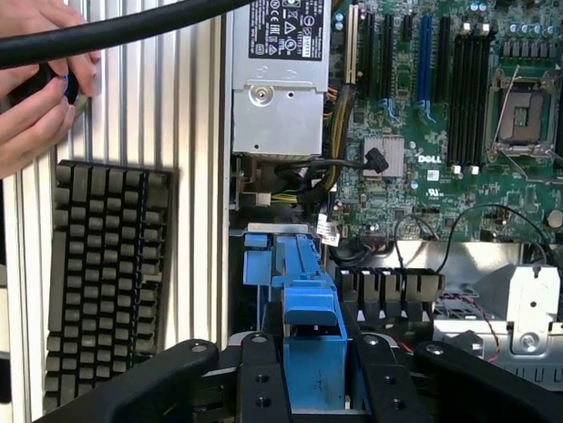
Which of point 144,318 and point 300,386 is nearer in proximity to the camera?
point 300,386

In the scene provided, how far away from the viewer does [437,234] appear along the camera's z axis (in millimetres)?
414

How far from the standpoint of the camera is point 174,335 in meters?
0.44

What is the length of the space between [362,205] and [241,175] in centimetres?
17.8

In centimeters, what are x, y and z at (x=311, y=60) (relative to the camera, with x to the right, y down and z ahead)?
(2.0, -10.4, 24.7)

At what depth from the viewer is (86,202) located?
0.39 metres

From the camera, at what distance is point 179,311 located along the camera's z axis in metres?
0.43

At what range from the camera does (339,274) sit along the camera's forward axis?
349 millimetres

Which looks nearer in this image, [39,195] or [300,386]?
[300,386]

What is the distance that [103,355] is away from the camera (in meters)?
0.40

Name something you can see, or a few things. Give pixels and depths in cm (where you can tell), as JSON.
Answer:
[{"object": "thick black cable", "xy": [125, 29]}, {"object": "keyboard", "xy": [102, 265], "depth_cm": 39.4}]

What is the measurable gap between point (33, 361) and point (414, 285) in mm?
461

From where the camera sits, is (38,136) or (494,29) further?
(494,29)

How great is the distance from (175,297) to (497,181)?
40.3 cm

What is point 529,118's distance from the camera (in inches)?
15.88

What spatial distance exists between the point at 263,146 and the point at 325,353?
16.7 centimetres

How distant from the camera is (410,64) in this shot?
1.302 ft

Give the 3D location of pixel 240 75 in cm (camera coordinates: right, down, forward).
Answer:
(-2.9, -9.4, 24.6)
